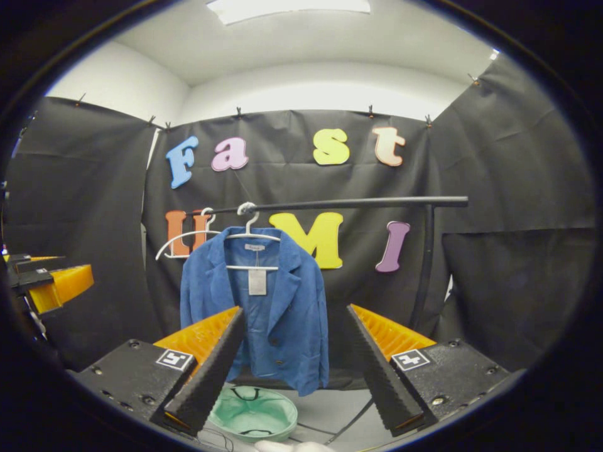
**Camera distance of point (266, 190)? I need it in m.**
Approx. 1.006 metres

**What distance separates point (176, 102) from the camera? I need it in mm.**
Approx. 1246 millimetres

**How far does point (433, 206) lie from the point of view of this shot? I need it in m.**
Approx. 0.253 metres

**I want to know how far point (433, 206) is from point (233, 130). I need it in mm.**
Approx. 1186 millimetres

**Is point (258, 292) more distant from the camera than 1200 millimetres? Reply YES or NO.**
NO

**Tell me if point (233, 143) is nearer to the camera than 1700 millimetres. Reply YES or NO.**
YES

